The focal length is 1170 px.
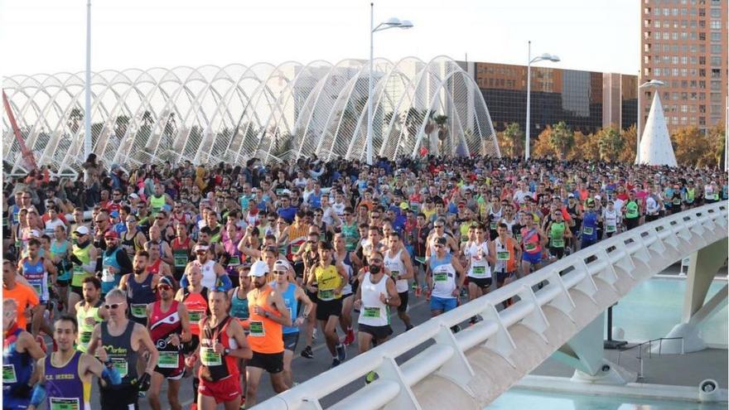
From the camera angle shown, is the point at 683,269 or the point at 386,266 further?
the point at 683,269

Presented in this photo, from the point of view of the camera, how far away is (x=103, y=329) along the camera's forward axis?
8.03 metres

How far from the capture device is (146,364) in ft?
27.9

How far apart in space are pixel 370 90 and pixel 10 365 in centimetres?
3353

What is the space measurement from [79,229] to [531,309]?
6074 millimetres

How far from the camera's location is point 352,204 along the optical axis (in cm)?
2475

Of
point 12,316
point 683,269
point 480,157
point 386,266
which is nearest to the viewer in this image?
point 12,316

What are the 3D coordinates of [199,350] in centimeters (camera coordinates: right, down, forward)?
(-123, 109, 874)

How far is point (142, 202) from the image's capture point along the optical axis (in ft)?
58.1

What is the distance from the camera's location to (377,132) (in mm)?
65188

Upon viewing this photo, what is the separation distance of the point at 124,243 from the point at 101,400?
7.19 metres

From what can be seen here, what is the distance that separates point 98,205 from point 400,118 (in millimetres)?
43424

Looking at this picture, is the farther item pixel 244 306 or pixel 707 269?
pixel 707 269

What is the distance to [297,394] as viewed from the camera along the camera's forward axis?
523 cm

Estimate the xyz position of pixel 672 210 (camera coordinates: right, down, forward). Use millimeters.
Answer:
(7955, 150, 30266)

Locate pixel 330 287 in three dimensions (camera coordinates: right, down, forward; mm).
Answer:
(-364, 868, 12391)

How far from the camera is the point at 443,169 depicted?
4231 cm

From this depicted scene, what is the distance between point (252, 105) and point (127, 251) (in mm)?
49510

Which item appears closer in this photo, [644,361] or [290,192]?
[290,192]

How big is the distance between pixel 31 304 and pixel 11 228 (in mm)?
8529

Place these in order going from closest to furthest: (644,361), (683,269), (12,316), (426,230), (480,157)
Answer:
(12,316) → (426,230) → (644,361) → (683,269) → (480,157)

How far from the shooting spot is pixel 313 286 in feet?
40.8

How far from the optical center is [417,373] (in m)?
6.84
